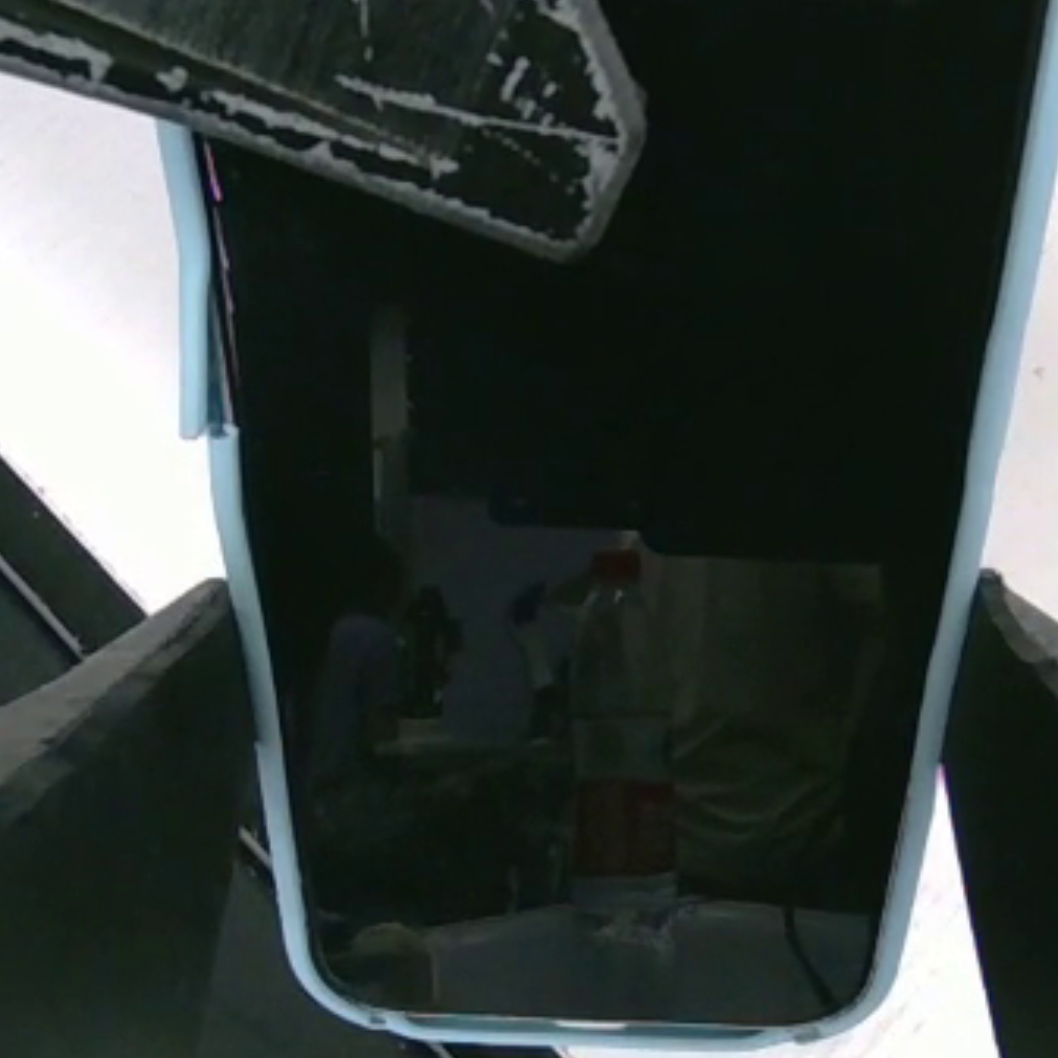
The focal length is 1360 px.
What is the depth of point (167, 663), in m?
0.12
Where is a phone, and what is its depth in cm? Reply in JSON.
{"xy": [604, 478], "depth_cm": 12.7}
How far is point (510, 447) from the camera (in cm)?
12.6
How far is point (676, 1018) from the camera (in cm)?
15.5
